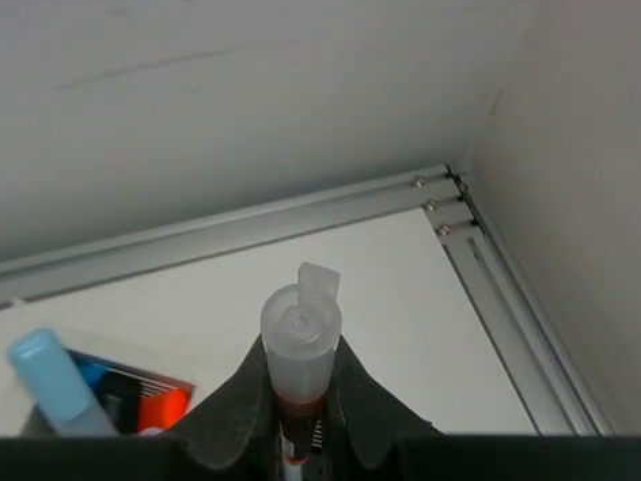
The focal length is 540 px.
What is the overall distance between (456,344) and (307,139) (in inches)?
8.62

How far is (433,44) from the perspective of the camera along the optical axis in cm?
44.0

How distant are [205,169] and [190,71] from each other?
0.103 meters

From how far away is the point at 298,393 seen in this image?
0.104 meters

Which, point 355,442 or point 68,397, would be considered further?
point 68,397

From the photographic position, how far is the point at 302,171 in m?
0.514

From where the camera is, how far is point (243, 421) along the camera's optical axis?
0.272 ft

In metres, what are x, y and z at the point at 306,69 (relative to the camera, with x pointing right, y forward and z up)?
(-0.011, 0.418, 0.132)

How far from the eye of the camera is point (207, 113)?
0.417 metres

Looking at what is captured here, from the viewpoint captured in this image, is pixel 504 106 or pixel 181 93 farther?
pixel 504 106

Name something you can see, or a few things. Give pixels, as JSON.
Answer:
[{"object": "clear-capped pen", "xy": [300, 325]}]

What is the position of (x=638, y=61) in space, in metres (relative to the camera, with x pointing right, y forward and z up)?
(0.216, 0.369, 0.121)

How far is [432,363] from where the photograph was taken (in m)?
0.431

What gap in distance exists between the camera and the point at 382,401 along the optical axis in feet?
0.305

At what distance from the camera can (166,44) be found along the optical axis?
1.170 feet

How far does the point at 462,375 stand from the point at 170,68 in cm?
32.1

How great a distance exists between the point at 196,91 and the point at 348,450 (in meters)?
0.368

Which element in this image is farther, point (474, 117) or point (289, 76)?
point (474, 117)
